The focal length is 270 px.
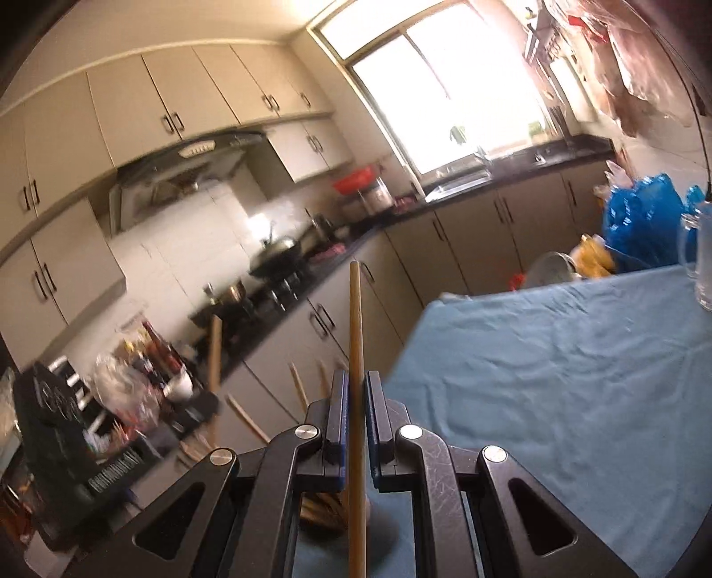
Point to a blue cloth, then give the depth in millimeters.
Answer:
(556, 364), 299 millimeters

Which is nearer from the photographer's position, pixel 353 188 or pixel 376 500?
pixel 376 500

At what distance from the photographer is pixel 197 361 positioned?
1093 millimetres

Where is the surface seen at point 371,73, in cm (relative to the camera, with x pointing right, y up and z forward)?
(15.9, 179.7, 151.7)

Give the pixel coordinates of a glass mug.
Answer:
(702, 262)

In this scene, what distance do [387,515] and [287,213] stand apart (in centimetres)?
186.8

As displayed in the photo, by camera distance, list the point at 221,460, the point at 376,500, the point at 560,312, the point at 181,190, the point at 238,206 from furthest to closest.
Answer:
the point at 238,206
the point at 181,190
the point at 560,312
the point at 376,500
the point at 221,460

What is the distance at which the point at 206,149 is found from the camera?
0.934m

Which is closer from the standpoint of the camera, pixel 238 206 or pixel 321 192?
pixel 238 206

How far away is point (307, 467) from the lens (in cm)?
7.0

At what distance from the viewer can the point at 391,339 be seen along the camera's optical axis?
1.548 m

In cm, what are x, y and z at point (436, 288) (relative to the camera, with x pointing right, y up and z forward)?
(54.9, 12.3, 169.3)

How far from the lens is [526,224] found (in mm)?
1137

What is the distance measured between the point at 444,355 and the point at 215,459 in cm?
44.5

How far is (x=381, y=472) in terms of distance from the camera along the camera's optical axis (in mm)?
69

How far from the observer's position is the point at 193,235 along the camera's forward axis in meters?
1.305

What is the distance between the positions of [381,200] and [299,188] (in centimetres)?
65.8

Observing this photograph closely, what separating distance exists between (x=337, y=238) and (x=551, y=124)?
167.4 centimetres

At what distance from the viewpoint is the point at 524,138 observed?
4.182 feet
